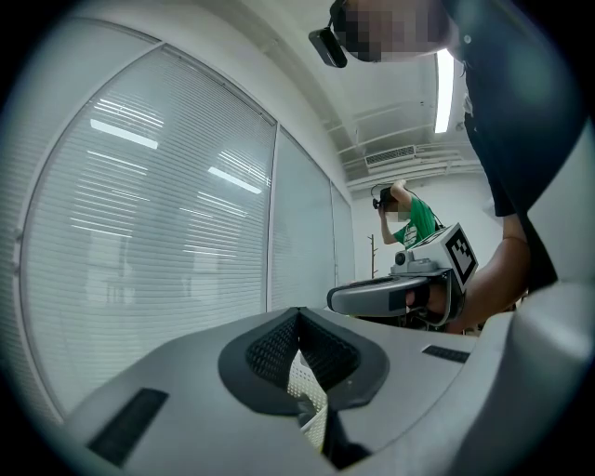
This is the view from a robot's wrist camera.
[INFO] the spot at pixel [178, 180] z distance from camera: 0.45 m.
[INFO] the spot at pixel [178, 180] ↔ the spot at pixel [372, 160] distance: 2.65 m.
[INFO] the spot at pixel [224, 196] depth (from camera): 0.63 m.
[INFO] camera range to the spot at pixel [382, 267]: 2.25 m.
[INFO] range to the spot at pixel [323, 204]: 1.61 m.
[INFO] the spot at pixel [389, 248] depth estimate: 2.26 m.
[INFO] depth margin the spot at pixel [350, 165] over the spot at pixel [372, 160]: 0.55 m.
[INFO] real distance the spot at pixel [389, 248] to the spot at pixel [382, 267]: 0.36 m.
